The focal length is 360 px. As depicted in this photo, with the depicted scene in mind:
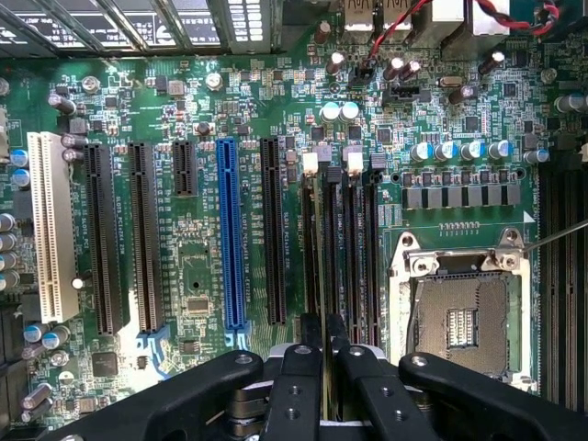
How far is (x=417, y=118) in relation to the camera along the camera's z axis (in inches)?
7.22

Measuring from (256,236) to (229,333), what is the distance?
0.048 meters

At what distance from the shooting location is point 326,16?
17.2cm

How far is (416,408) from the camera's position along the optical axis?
3.09 inches

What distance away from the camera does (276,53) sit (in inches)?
7.03

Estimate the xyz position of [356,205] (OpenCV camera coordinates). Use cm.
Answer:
(3.2, -1.0, 18.1)

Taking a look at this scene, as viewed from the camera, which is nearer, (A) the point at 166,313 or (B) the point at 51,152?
(B) the point at 51,152

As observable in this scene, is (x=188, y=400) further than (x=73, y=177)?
No

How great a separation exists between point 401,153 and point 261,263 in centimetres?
9.0

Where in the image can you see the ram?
(321, 266)

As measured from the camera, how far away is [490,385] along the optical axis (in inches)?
3.54

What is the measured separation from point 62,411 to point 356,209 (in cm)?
18.0

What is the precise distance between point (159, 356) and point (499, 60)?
0.705 feet

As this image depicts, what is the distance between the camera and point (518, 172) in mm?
188

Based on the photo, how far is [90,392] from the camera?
0.180 metres

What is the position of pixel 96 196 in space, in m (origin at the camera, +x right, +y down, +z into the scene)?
(-0.093, -0.014, 0.170)

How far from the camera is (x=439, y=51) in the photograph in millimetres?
182

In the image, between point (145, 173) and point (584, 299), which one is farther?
point (584, 299)
